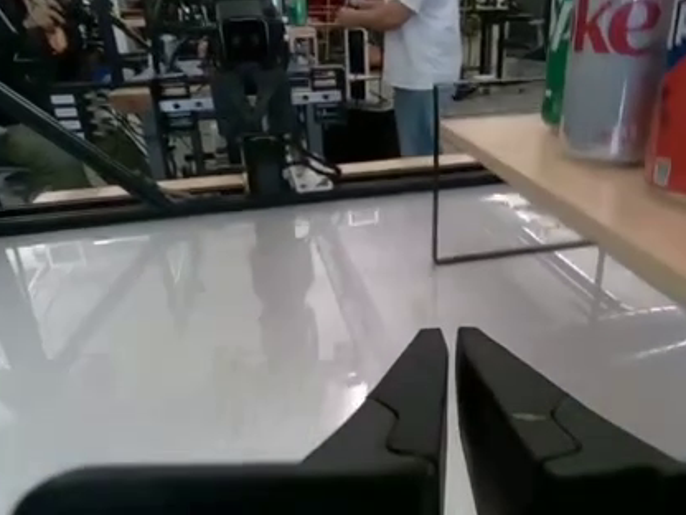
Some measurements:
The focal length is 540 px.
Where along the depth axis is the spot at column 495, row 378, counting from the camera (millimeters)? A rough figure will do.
79 millimeters
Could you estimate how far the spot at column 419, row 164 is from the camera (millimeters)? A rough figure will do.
867 millimeters
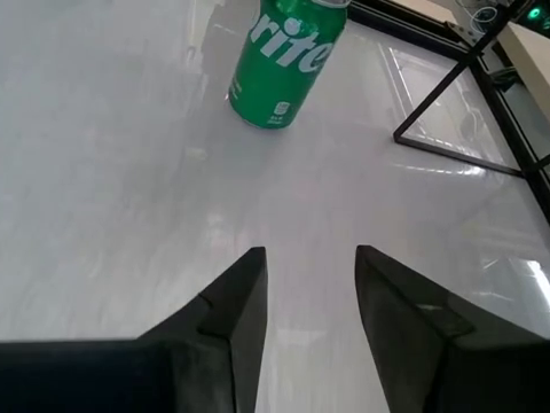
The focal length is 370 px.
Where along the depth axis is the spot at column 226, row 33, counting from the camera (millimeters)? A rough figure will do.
403 millimeters
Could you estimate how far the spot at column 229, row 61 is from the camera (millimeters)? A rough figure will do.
378 millimeters
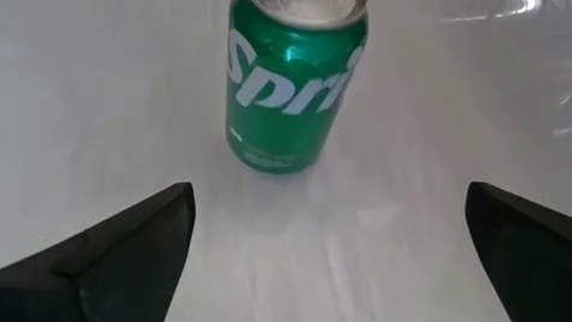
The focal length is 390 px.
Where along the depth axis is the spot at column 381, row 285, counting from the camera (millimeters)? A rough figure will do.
231 millimeters
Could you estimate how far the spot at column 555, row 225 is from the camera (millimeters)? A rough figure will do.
77 millimeters
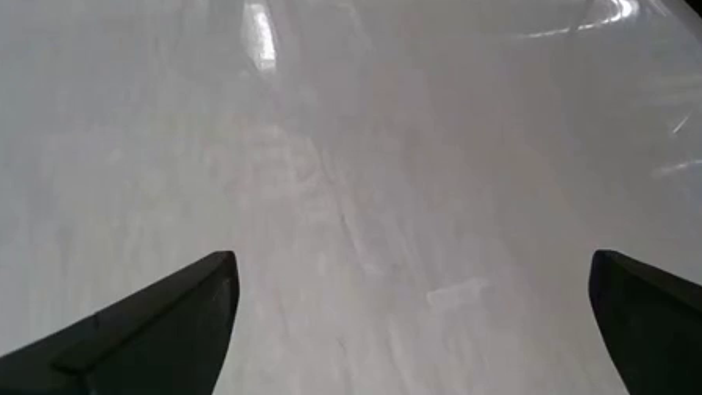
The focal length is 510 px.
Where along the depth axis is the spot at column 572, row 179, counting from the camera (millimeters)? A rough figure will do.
302 millimeters
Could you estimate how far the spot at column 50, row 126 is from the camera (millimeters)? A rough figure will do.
281 millimeters
